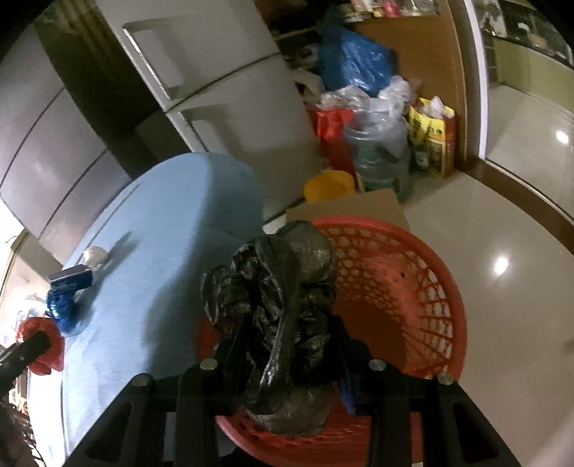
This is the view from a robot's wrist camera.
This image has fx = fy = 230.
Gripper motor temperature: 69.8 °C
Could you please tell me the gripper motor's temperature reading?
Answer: The gripper motor temperature reads 69.8 °C.
Could you tell me how far apart the crumpled bag at pixel <278, 313> and the spot at <378, 107> really are? A rough figure will do.
Answer: 107 centimetres
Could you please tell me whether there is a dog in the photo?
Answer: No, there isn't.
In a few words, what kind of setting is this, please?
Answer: An indoor room with a pale floor
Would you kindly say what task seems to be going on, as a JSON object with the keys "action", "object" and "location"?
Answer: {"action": "holding, perhaps placing or lifting out", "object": "dark crumpled item", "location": "over a round red container"}
